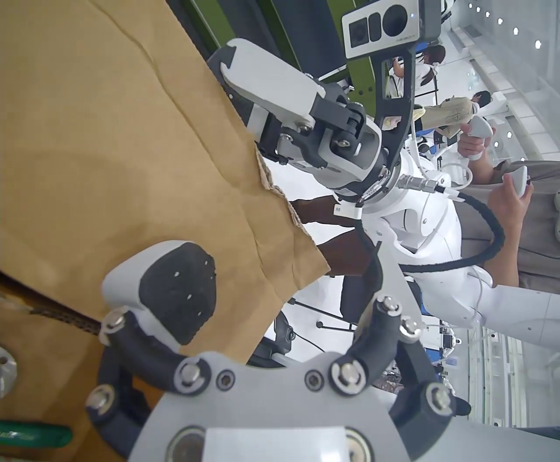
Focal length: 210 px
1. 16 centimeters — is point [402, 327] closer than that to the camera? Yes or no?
yes
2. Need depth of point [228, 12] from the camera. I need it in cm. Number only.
59
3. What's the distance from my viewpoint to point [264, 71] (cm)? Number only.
10
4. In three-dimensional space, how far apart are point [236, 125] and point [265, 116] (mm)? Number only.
21
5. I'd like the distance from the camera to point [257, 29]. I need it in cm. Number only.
70
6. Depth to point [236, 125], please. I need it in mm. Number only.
122
